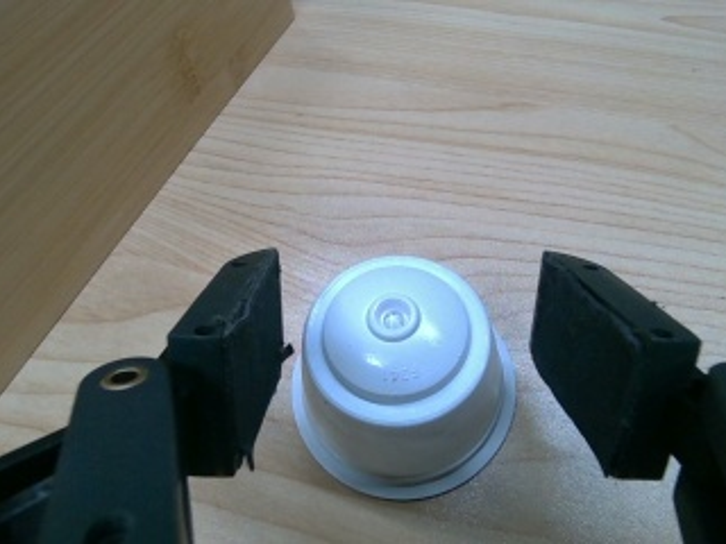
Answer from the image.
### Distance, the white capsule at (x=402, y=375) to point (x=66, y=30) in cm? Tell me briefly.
They're about 11.6 cm apart.

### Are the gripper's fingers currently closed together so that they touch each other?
No, they are apart.

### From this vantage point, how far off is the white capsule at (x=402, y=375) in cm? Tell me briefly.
It's about 8.9 cm away.

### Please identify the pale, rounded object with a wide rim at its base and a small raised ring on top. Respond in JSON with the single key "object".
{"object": "coffee capsule"}

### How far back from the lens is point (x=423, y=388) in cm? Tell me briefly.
8.9 cm from the camera.

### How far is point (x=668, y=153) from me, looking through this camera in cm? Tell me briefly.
Roughly 15.1 cm.

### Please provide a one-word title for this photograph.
Capsule

